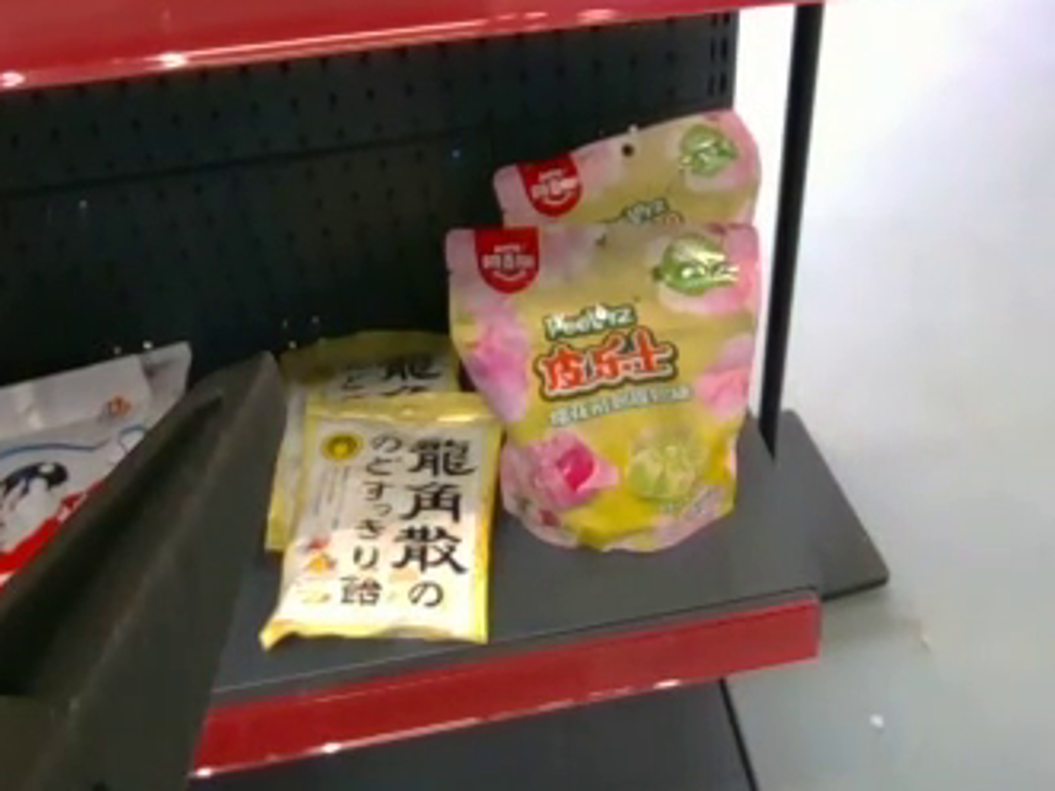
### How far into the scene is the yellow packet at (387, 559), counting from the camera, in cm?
63.1 centimeters

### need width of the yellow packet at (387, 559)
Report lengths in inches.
4.7 inches

